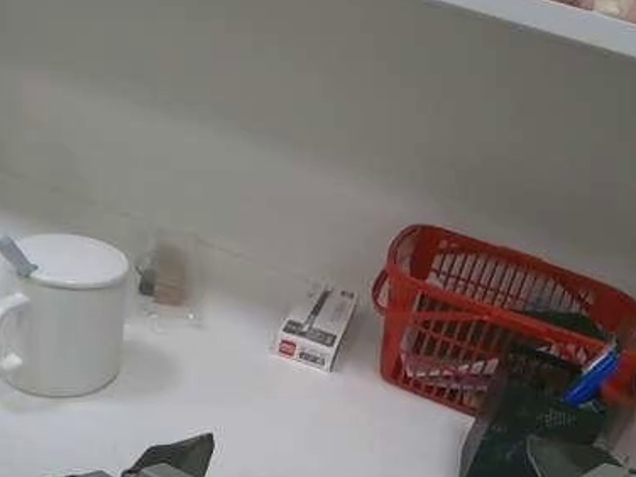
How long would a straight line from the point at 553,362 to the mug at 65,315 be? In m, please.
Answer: 0.37 meters
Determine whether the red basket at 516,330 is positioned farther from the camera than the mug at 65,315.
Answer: yes
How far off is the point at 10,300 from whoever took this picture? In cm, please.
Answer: 45 centimeters
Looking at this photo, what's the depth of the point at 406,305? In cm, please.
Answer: 58 centimeters
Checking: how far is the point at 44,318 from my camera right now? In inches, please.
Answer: 18 inches
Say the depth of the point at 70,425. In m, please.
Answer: 0.46 meters
